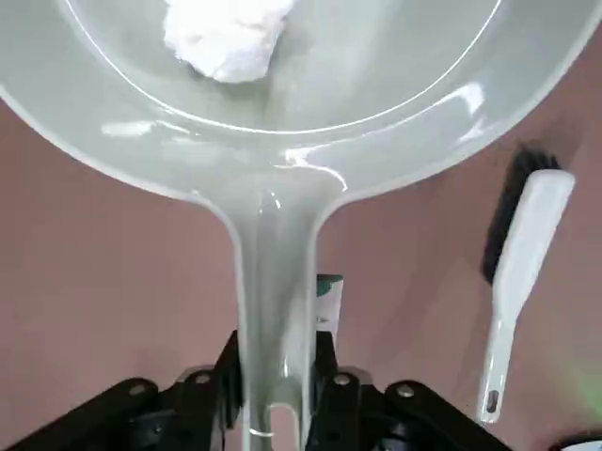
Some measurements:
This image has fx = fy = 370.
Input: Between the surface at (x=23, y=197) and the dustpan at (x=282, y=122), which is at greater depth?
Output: The surface at (x=23, y=197).
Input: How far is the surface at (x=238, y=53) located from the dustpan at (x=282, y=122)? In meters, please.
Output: 0.035 meters.
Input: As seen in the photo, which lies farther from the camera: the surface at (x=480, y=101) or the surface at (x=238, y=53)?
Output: The surface at (x=238, y=53).
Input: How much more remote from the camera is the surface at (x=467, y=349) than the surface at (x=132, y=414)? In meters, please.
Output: 0.371 meters.
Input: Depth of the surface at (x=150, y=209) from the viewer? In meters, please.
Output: 0.452 meters.
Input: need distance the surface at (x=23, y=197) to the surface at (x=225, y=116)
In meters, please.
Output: 0.449 meters.
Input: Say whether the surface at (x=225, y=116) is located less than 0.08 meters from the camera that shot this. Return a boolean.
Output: False
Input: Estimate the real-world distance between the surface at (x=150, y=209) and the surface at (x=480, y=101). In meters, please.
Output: 0.406 meters.
